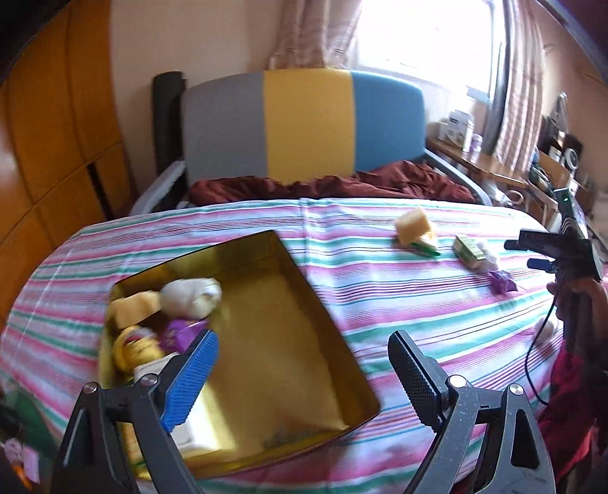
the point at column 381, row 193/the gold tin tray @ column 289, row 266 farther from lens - The point at column 381, row 193
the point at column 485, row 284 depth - 33 centimeters
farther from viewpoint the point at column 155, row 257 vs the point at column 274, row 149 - The point at column 274, row 149
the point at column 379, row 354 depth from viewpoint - 25 centimeters
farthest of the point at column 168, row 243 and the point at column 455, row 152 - The point at column 455, row 152
